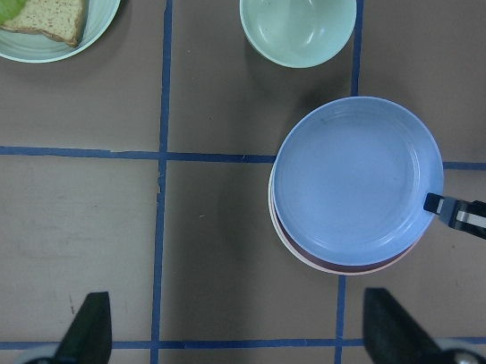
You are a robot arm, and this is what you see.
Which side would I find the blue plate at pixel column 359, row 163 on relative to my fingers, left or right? right
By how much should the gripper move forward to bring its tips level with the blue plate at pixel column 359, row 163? 0.375 m
